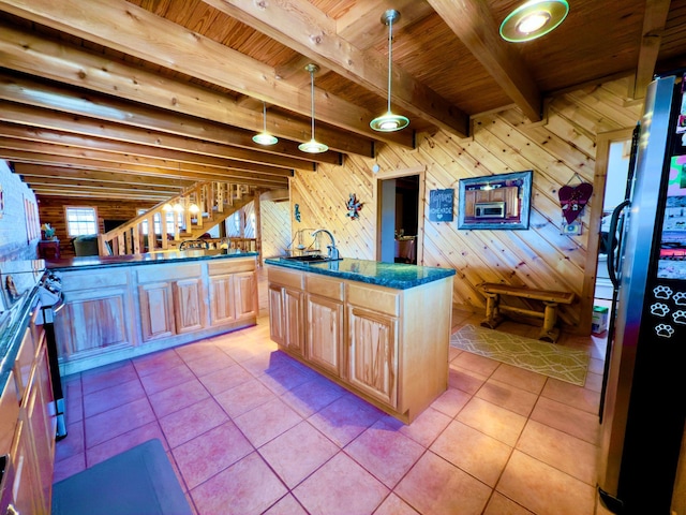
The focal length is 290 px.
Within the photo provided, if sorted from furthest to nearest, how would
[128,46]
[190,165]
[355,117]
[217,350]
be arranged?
[190,165]
[355,117]
[217,350]
[128,46]

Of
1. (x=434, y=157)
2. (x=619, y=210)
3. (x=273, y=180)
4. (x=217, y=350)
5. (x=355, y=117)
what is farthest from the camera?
(x=273, y=180)

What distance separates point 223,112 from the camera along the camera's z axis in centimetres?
314

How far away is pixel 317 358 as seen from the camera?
2.31 meters

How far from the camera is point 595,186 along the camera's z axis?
301 cm

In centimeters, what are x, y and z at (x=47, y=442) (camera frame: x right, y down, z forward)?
(-131, 82, 127)

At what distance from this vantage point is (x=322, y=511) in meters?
1.28

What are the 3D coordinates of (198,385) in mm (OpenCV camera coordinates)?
(-1137, 1011, 2271)

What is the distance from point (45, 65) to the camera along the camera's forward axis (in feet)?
6.97

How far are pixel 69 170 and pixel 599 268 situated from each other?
11.0 metres

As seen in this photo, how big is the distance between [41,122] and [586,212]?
598cm

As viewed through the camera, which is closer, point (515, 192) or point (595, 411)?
point (595, 411)

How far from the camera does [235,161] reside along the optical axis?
5.50m

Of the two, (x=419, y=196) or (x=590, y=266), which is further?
(x=419, y=196)

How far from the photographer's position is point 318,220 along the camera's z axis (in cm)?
601

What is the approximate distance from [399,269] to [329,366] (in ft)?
3.01

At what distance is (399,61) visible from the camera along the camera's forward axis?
2574 millimetres

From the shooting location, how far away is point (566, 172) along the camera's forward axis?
3.17 m

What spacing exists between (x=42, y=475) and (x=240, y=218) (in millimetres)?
11258

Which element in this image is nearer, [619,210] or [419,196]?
[619,210]

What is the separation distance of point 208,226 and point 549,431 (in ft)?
26.0

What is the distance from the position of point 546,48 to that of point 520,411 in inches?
113

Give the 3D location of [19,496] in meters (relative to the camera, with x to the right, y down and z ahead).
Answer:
(-0.81, 0.59, 0.72)
